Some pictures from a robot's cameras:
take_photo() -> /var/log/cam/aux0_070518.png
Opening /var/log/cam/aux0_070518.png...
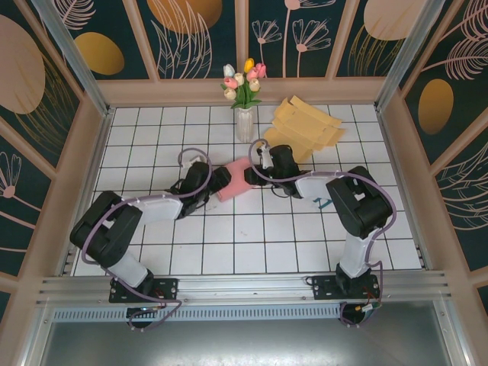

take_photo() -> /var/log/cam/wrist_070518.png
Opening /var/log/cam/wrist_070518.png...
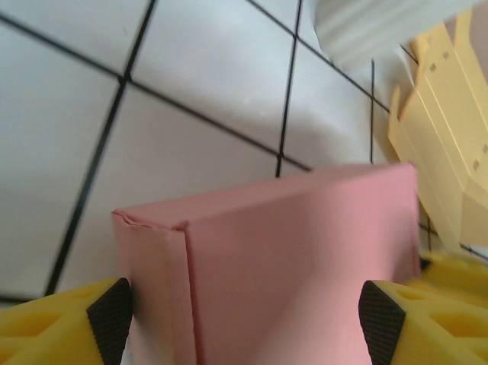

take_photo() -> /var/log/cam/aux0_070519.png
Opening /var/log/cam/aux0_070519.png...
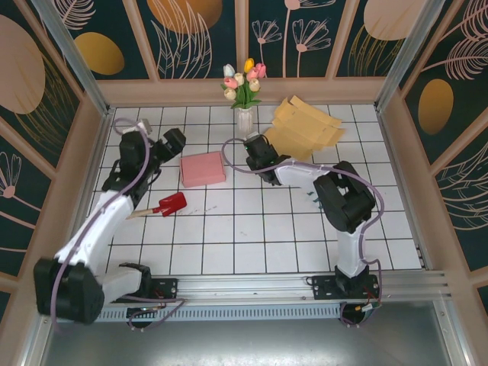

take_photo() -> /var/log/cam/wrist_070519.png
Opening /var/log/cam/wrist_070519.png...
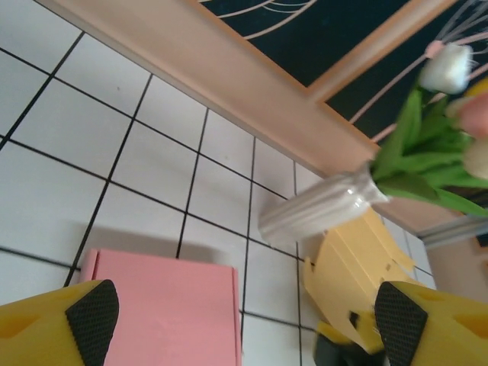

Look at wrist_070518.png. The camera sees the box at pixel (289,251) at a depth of 0.104 m.
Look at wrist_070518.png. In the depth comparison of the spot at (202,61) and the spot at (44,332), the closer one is the spot at (44,332).
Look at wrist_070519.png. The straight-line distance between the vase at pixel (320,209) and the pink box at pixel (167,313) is 0.207 m.
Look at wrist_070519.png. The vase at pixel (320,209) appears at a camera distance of 0.367 m.
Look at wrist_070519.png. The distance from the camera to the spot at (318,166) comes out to 0.633 m.
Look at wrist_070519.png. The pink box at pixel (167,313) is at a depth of 0.271 m.
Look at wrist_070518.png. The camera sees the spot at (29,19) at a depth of 0.122 m.
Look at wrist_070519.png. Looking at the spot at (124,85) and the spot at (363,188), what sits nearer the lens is the spot at (363,188).
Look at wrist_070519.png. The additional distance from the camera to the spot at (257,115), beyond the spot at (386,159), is 0.239 m.
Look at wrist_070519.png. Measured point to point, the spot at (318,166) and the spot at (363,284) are 0.246 m apart.
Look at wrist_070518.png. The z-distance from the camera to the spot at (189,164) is 0.153 m.
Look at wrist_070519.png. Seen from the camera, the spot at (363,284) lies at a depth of 0.552 m.
